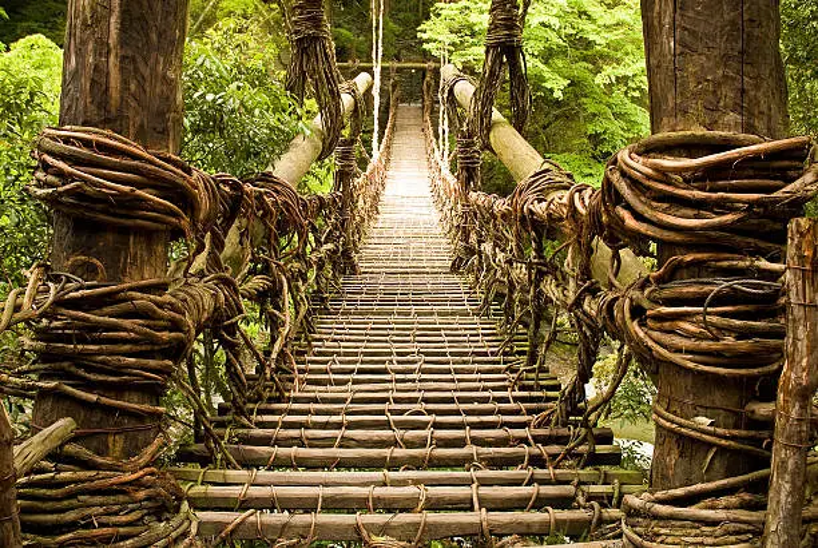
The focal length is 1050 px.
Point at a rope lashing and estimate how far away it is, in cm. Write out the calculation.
Position in the image: (122, 183)
Edge pixels: (35, 157), (215, 211)
Apparent size = √((215 − 35)² + (211 − 157)²) = 188 px
True size ≈ 66.0 cm
Depth = focal length × true size / apparent size = 1050 × 66.0 / 188 = 368.6 cm
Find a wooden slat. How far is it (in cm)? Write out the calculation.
Position in the image: (405, 476)
Edge pixels: (173, 472), (642, 476)
Apparent size = √((642 − 173)² + (476 − 472)²) = 469 px
True size ≈ 198.6 cm
Depth = focal length × true size / apparent size = 1050 × 198.6 / 469 = 444.6 cm
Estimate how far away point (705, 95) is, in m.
3.630
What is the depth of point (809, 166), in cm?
348.4
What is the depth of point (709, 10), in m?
3.616
